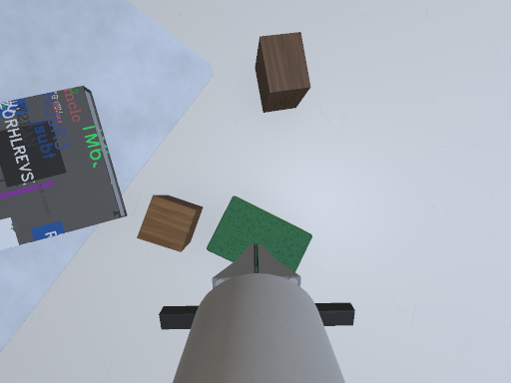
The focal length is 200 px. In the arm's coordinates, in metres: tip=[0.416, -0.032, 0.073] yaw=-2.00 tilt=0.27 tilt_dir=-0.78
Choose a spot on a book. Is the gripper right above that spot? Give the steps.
Book: at (54, 168)
Going straight down, the gripper lands at: (252, 238)
Gap right in the image ≈ -0.199 m
Gap up in the image ≈ 0.075 m
Image right, in the arm's axes = (cos(yaw), sin(yaw)) = (cos(-2.00), sin(-2.00)) = (-0.416, -0.909)
Image up, in the arm's axes = (-sin(yaw), cos(yaw)) = (0.909, -0.416)
Move = gap right × image right + gap up × image up = -0.199 × (-0.416, -0.909) + 0.075 × (0.909, -0.416) = (0.151, 0.150) m
Goal = tip + move = (0.416, -0.032) + (0.151, 0.150) = (0.567, 0.118) m
Distance to move = √(0.151² + 0.150²) = 0.213 m
Lined up (within 0.02 m)? 0.213 ≥ 0.02, so no
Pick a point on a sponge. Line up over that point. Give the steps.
Sponge: at (258, 229)
Going straight down, the gripper lands at: (252, 238)
Gap right in the image ≈ 0.007 m
Gap up in the image ≈ 0.009 m
Image right, in the arm's axes = (cos(yaw), sin(yaw)) = (cos(-2.00), sin(-2.00)) = (-0.416, -0.909)
Image up, in the arm's axes = (-sin(yaw), cos(yaw)) = (0.909, -0.416)
Move = gap right × image right + gap up × image up = 0.007 × (-0.416, -0.909) + 0.009 × (0.909, -0.416) = (0.005, -0.010) m
Goal = tip + move = (0.416, -0.032) + (0.005, -0.010) = (0.421, -0.042) m
Distance to move = √(0.005² + (-0.010)²) = 0.011 m
Already lined up (within 0.02 m)? 0.011 < 0.02, so yes
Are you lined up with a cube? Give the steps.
Cube: at (170, 222)
Going straight down, the gripper lands at: (252, 238)
Gap right in the image ≈ -0.077 m
Gap up in the image ≈ 0.020 m
Image right, in the arm's axes = (cos(yaw), sin(yaw)) = (cos(-2.00), sin(-2.00)) = (-0.416, -0.909)
Image up, in the arm's axes = (-sin(yaw), cos(yaw)) = (0.909, -0.416)
Move = gap right × image right + gap up × image up = -0.077 × (-0.416, -0.909) + 0.020 × (0.909, -0.416) = (0.050, 0.062) m
Goal = tip + move = (0.416, -0.032) + (0.050, 0.062) = (0.466, 0.030) m
Distance to move = √(0.050² + 0.062²) = 0.080 m
Lined up (within 0.02 m)? 0.080 ≥ 0.02, so no
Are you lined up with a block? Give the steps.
Block: at (281, 71)
Going straight down, the gripper lands at: (252, 238)
Gap right in the image ≈ 0.029 m
Gap up in the image ≈ 0.162 m
Image right, in the arm's axes = (cos(yaw), sin(yaw)) = (cos(-2.00), sin(-2.00)) = (-0.416, -0.909)
Image up, in the arm's axes = (-sin(yaw), cos(yaw)) = (0.909, -0.416)
Move = gap right × image right + gap up × image up = 0.029 × (-0.416, -0.909) + 0.162 × (0.909, -0.416) = (0.135, -0.094) m
Goal = tip + move = (0.416, -0.032) + (0.135, -0.094) = (0.551, -0.126) m
Distance to move = √(0.135² + (-0.094)²) = 0.165 m
Lined up (within 0.02 m)? 0.165 ≥ 0.02, so no
